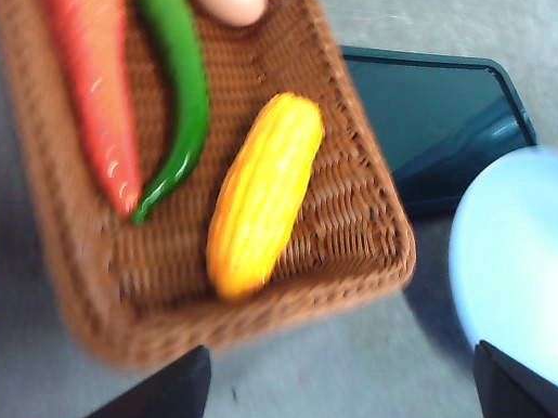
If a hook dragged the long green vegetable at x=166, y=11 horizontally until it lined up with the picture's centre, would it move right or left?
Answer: right
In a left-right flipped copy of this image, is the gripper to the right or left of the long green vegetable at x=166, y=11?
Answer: left
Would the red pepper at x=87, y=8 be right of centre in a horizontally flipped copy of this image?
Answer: yes
